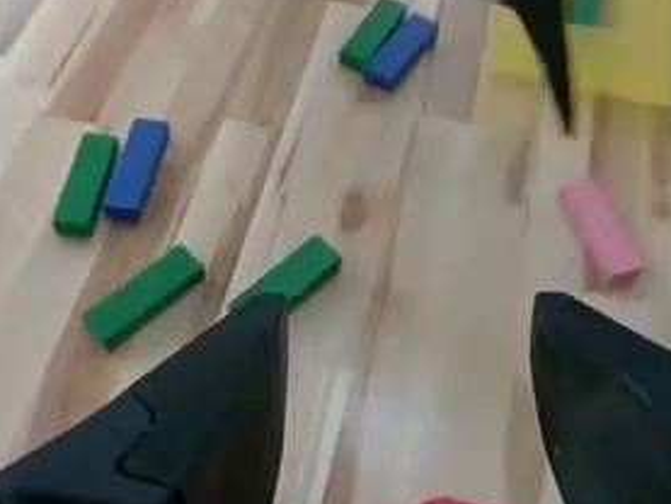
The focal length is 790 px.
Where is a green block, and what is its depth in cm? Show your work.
Position in the image: (124, 311)
Opposite edges: (92, 335), (195, 258)
Size in the image = √((195 − 92)² + (335 − 258)²) = 129 px
Actual size ≈ 7.6 cm
Distance from the camera = focal length × actual size / size in the image = 790 × 7.6 / 129 = 46.5 cm
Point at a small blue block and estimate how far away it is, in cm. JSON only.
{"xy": [134, 173], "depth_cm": 52.5}
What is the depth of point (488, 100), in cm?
60.1
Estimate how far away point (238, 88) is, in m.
0.592
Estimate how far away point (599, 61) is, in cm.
58.2
